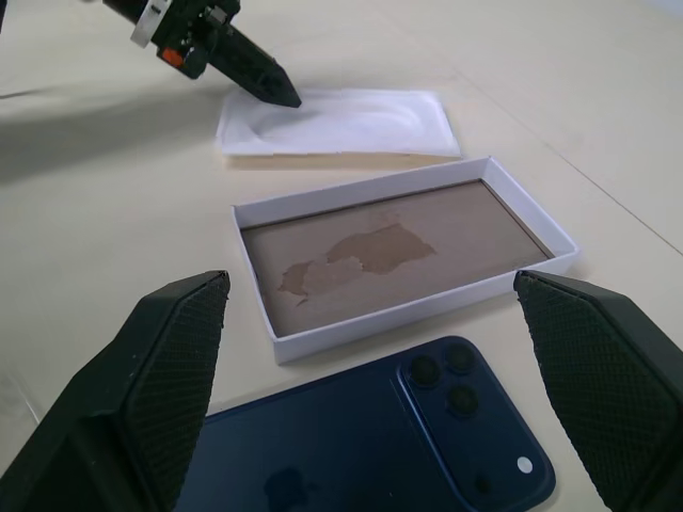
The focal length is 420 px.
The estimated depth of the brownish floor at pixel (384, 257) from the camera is 23cm.
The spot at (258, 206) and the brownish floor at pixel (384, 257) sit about 8cm from each other.
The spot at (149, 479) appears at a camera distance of 6cm.
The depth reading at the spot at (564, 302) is 8cm.
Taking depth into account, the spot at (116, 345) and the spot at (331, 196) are 20cm apart.
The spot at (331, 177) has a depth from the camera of 28cm.
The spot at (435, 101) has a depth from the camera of 35cm.
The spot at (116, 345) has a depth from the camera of 7cm.
